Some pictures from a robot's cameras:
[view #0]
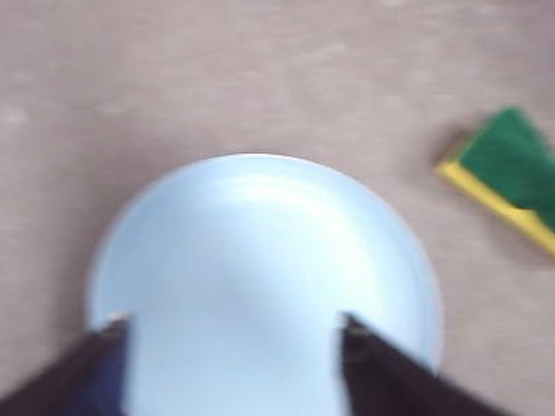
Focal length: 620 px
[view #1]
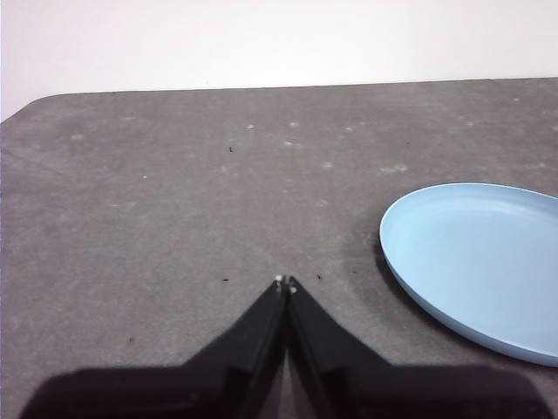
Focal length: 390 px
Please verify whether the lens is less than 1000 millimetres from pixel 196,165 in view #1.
yes

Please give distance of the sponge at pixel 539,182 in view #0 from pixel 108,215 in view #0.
approx. 283 millimetres

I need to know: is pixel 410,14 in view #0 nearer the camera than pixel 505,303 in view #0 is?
no

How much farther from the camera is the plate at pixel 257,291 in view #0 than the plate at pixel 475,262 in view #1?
71 millimetres

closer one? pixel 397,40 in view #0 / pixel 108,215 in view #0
pixel 108,215 in view #0

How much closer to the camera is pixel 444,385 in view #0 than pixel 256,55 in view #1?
619 millimetres

